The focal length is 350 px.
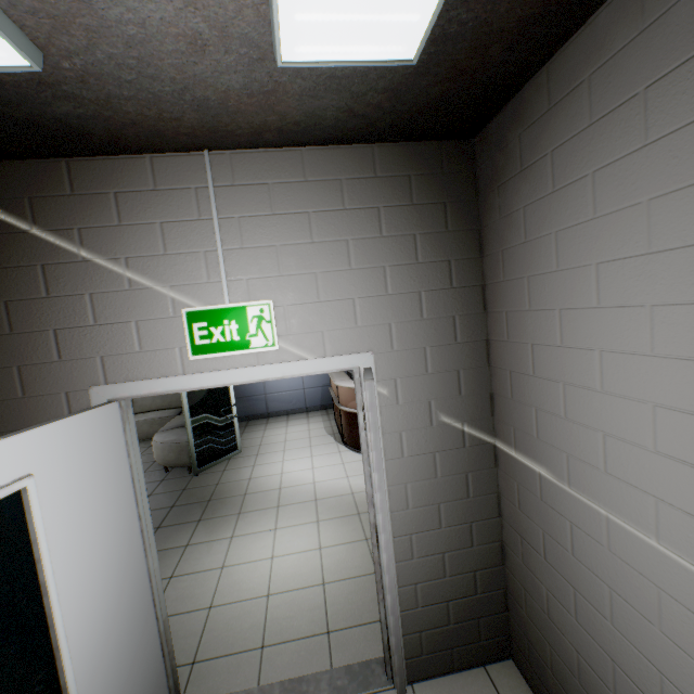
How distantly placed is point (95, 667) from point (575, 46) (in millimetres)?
3262

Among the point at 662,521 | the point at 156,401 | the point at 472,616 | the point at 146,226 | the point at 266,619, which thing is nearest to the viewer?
the point at 662,521

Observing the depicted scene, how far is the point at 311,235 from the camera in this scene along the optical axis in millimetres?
1951

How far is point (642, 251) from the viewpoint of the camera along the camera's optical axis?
1138mm

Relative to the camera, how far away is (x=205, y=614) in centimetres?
298

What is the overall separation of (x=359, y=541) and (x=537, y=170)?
144 inches

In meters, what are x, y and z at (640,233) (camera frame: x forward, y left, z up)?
(1.14, -0.96, 0.37)

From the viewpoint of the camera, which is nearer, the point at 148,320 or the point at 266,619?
the point at 148,320

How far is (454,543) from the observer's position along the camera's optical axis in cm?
222

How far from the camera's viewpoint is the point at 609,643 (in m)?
1.47

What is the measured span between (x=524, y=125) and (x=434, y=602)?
9.04 ft

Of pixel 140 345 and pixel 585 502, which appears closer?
pixel 585 502

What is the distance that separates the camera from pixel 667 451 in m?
1.14

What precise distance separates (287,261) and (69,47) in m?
1.11

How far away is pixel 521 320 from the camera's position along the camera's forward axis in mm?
1803

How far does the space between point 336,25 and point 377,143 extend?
3.04 ft

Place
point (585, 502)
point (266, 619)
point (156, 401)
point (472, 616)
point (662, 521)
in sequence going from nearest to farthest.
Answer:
1. point (662, 521)
2. point (585, 502)
3. point (472, 616)
4. point (266, 619)
5. point (156, 401)

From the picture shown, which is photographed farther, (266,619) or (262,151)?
(266,619)

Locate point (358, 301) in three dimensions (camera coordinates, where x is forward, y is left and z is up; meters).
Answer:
(2.02, -0.07, 0.26)

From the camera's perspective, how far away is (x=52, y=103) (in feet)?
4.43

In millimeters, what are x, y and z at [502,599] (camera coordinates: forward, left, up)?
(2301, -1032, -1672)

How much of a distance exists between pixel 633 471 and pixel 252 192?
2.12m

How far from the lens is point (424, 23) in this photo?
3.61 feet
